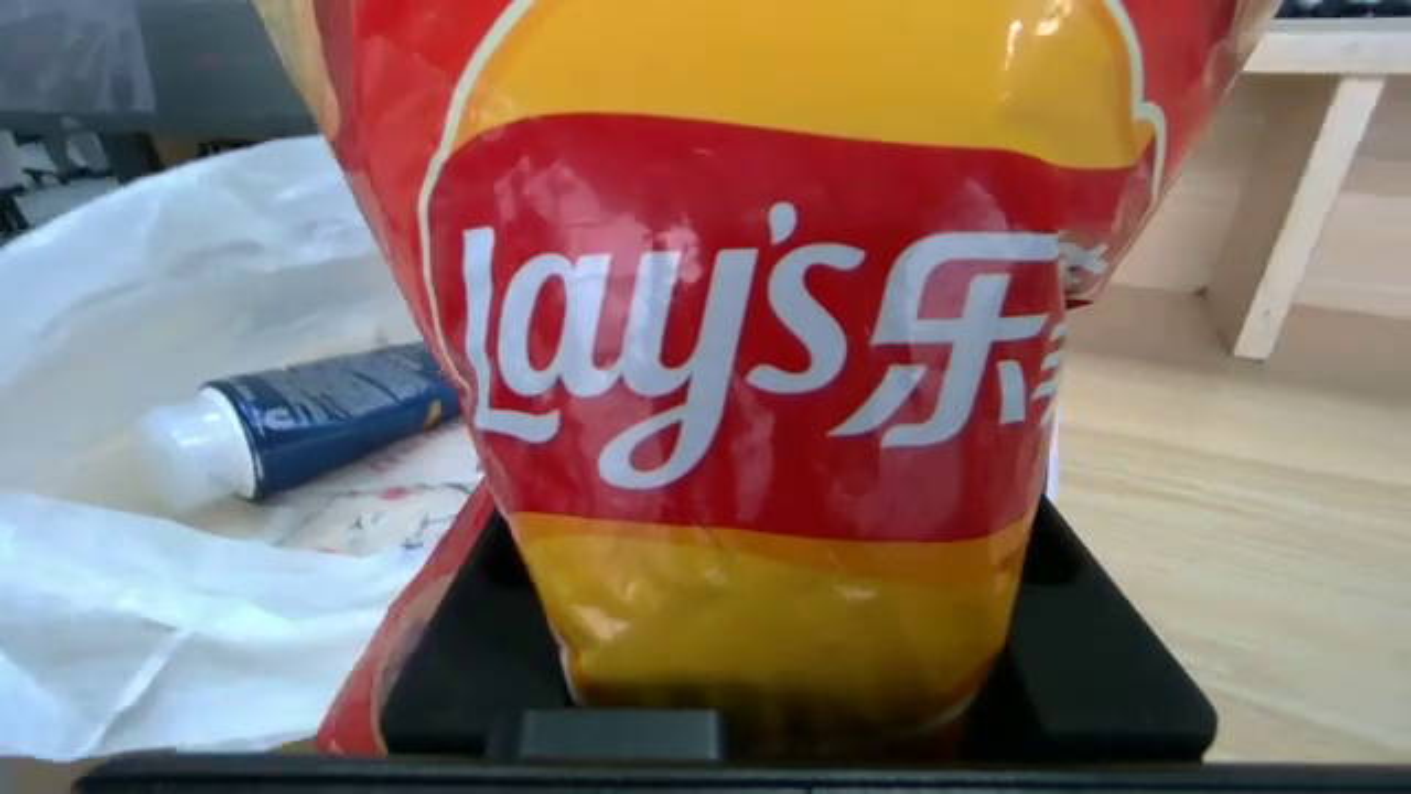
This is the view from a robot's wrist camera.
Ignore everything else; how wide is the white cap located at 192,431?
Approx. 41 millimetres

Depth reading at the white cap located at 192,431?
Approx. 305 millimetres

